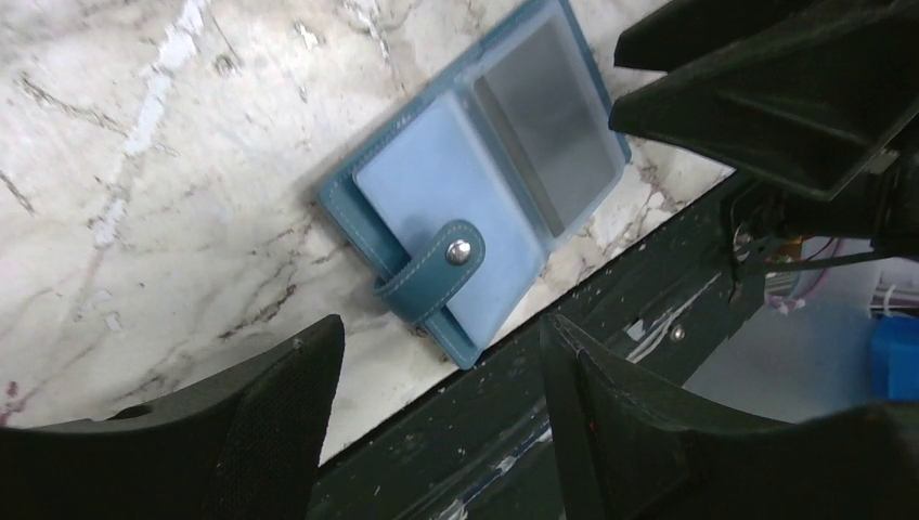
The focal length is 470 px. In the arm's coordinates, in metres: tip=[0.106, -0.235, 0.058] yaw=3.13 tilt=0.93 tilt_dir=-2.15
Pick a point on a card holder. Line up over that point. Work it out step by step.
Card holder: at (470, 186)
Going straight down, the gripper lands at: (397, 308)
Error right in the picture ~ 0.040 m
Error up in the picture ~ 0.044 m
Picture right, in the arm's axes = (cos(yaw), sin(yaw)) = (cos(3.13), sin(3.13)) = (-1.000, 0.012)
Picture up, in the arm's axes = (-sin(yaw), cos(yaw)) = (-0.012, -1.000)
Move = error right * picture right + error up * picture up = 0.040 * (-1.000, 0.012) + 0.044 * (-0.012, -1.000) = (-0.041, -0.044) m
Goal = tip + move = (0.106, -0.235) + (-0.041, -0.044) = (0.065, -0.279) m
Distance to move = sqrt((-0.041)**2 + (-0.044)**2) = 0.060 m
Lined up to begin with (within 0.02 m)? 0.060 >= 0.02, so no
